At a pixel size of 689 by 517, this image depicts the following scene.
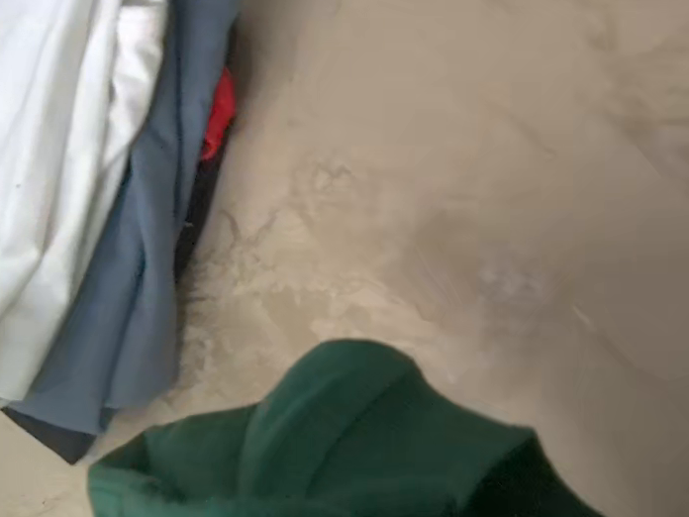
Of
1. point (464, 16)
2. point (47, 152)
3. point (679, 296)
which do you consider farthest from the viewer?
point (464, 16)

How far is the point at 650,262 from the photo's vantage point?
24.6 centimetres

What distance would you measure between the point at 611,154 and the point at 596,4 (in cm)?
6.4

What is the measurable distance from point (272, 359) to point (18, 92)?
0.159 metres

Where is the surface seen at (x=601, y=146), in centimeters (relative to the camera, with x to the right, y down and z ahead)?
(9.8, -3.9, 26.8)

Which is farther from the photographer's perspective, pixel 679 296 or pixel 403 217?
pixel 403 217

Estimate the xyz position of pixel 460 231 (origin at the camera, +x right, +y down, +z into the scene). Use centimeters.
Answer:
(4.7, -0.9, 28.1)

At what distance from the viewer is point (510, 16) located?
0.304 m

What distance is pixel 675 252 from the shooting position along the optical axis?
0.243 metres

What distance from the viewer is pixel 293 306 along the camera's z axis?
0.994 feet

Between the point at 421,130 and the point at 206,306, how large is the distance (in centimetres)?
12.8

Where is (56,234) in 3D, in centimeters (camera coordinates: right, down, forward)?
(-12.9, -0.9, 29.4)

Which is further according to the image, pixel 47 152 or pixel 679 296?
pixel 47 152

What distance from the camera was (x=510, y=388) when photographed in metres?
0.251

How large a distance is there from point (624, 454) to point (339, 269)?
13.4 centimetres

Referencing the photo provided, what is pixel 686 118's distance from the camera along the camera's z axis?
0.258 metres

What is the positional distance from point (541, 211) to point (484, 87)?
0.200 ft

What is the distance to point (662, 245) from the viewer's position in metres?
0.246

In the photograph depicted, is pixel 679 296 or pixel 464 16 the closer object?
pixel 679 296

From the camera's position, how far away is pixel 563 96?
281 mm

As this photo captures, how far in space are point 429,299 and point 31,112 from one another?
0.183m

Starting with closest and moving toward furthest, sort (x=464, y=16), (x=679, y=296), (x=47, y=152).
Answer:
(x=679, y=296) → (x=47, y=152) → (x=464, y=16)

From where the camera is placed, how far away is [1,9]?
31.4 cm
